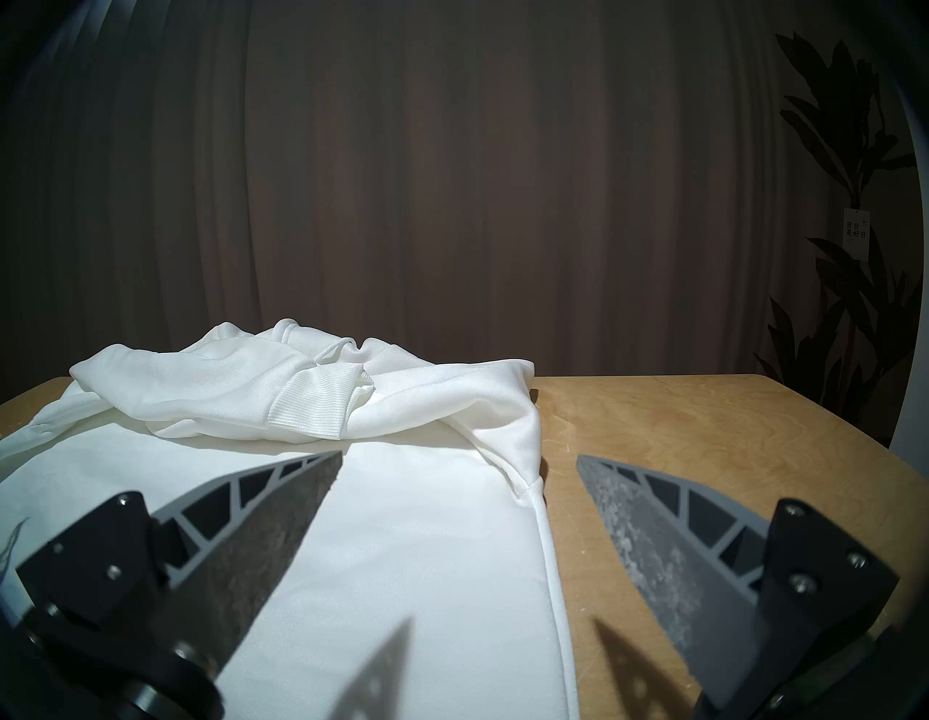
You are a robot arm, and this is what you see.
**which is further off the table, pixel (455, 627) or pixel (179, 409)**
The one that's higher is pixel (179, 409).

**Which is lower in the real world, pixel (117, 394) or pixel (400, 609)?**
Of pixel (117, 394) and pixel (400, 609), pixel (400, 609) is lower.

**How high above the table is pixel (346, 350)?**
Pixel (346, 350) is 47mm above the table.

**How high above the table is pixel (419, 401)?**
Relative to the table, the height of pixel (419, 401) is 39mm.

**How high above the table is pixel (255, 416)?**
Relative to the table, the height of pixel (255, 416) is 32mm.

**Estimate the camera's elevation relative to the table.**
The camera is 153mm above the table.

